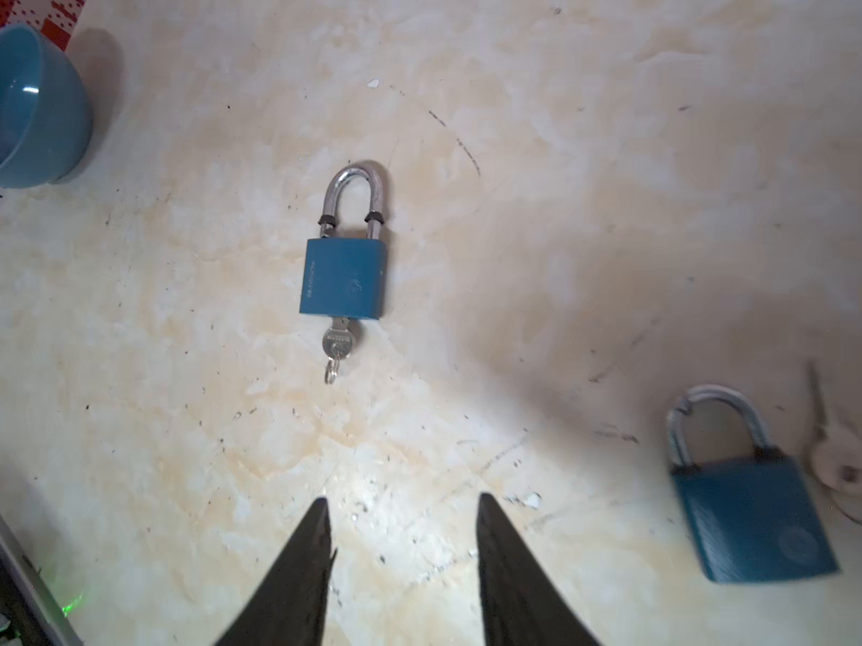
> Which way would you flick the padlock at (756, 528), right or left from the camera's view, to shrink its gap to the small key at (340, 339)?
Left
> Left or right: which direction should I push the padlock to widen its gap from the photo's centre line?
Right
